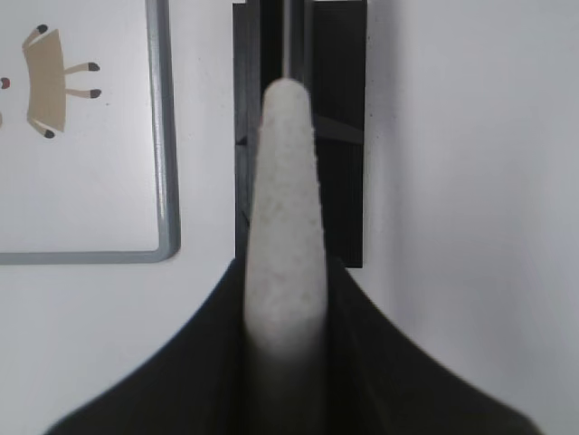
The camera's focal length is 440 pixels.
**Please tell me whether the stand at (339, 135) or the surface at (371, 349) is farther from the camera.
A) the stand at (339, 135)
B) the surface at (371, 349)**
A) the stand at (339, 135)

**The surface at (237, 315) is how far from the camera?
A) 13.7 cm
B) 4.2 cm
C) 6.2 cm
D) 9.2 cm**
D) 9.2 cm

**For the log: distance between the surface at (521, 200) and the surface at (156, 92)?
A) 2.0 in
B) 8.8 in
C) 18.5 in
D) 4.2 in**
B) 8.8 in

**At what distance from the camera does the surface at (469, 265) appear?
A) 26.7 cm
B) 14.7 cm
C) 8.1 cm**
A) 26.7 cm

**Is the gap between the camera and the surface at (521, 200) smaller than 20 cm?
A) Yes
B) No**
B) No

